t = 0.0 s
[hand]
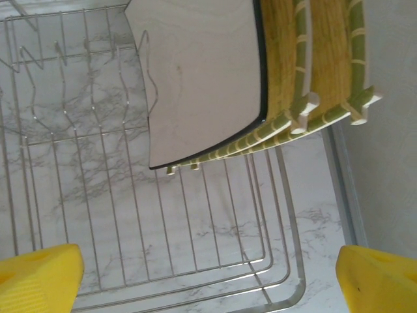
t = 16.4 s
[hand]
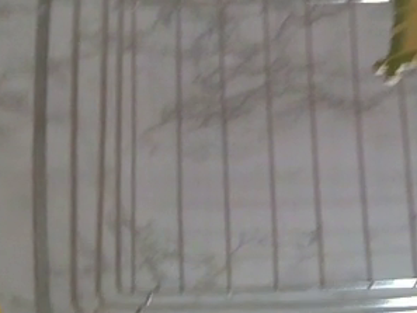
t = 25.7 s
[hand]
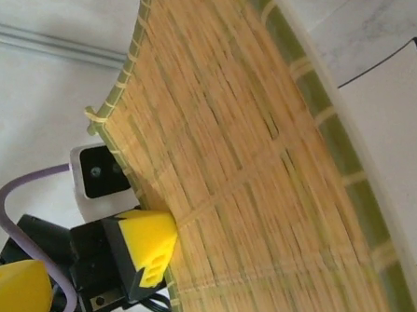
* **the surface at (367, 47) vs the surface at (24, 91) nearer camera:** surface at (367, 47)
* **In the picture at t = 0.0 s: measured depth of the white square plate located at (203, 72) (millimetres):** 201
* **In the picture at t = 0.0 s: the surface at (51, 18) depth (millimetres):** 355
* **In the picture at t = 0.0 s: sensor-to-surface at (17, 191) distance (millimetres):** 340
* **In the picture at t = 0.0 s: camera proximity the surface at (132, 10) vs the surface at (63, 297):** surface at (63, 297)
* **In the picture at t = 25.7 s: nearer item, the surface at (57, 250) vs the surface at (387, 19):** surface at (57, 250)
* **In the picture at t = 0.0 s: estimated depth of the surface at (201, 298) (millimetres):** 342
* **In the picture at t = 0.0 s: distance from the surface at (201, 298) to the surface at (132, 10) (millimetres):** 383
